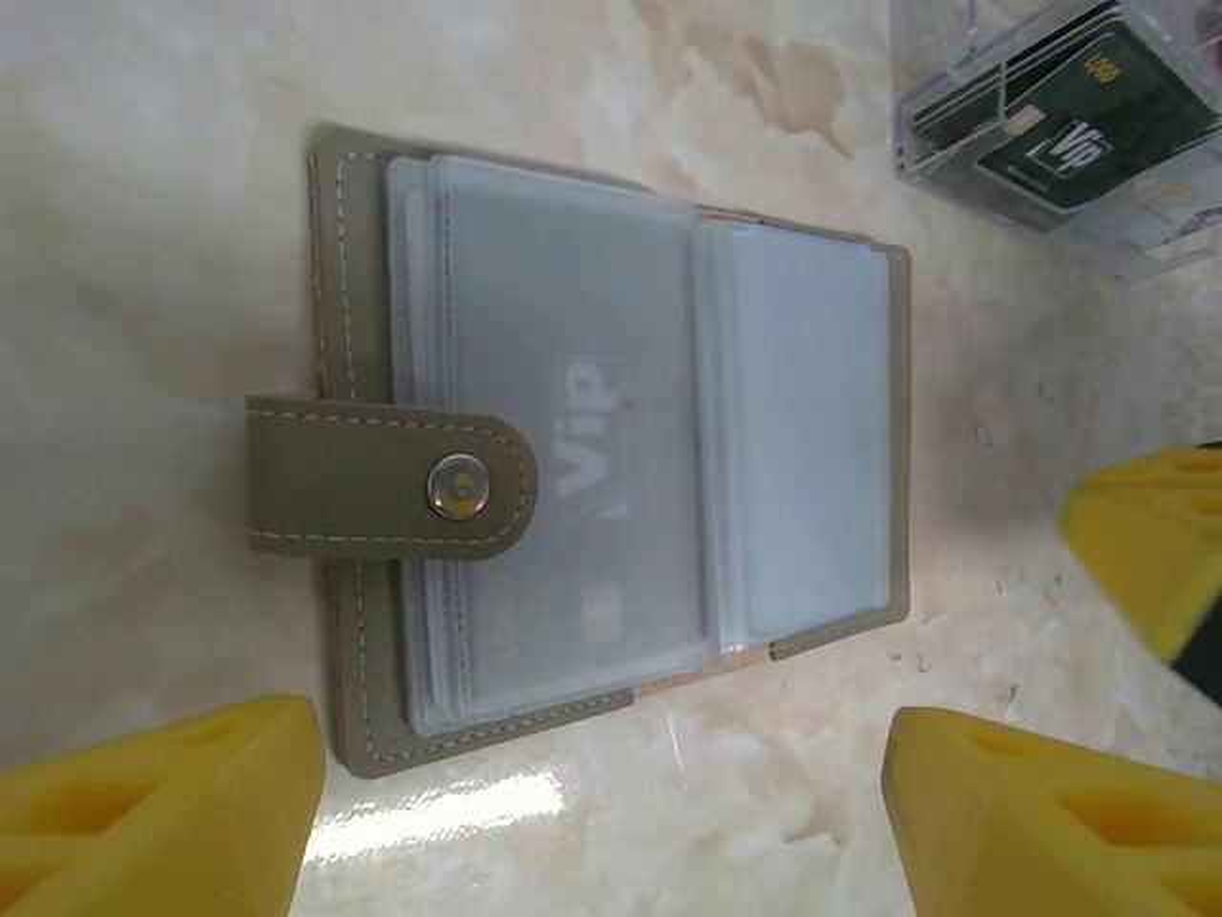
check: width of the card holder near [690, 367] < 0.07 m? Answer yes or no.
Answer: no
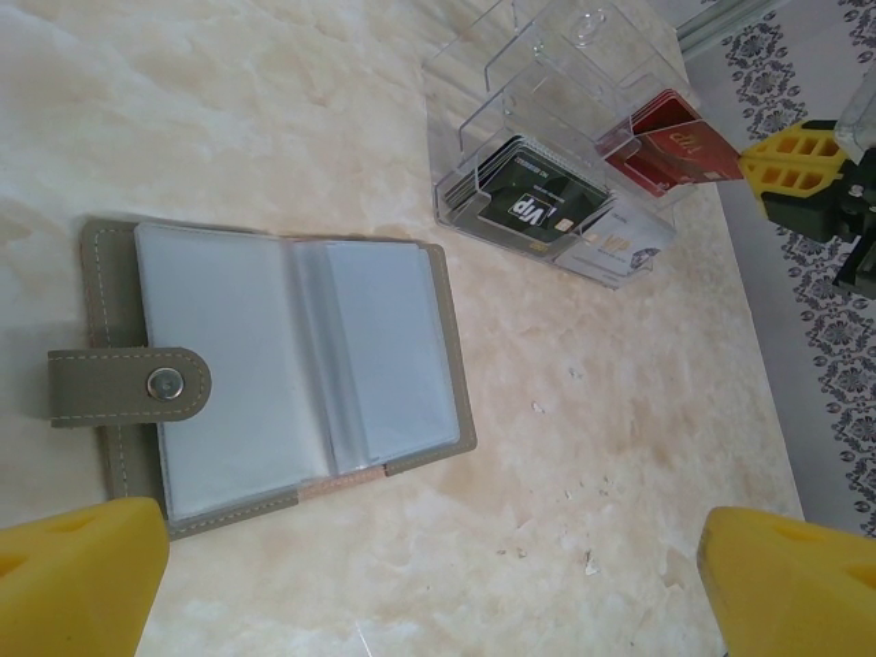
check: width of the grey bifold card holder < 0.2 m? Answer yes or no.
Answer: yes
